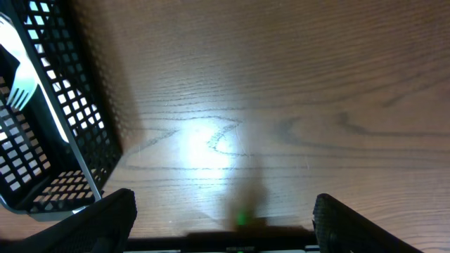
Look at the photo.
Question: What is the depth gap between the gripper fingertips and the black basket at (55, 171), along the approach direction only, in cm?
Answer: 20

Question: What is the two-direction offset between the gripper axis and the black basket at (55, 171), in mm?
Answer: left: 245, down: 127

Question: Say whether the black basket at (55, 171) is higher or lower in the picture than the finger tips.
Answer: higher

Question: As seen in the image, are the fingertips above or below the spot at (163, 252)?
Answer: above

